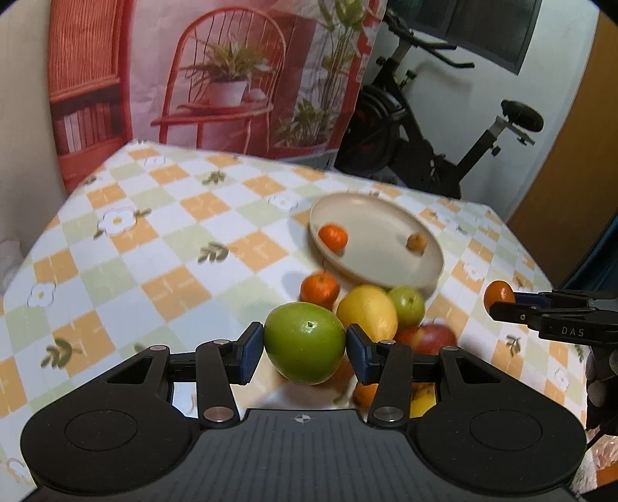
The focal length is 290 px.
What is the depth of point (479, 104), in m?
1.123
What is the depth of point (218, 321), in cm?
26.1
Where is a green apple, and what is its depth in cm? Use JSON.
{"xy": [304, 342], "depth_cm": 13.5}
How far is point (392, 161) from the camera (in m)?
1.389
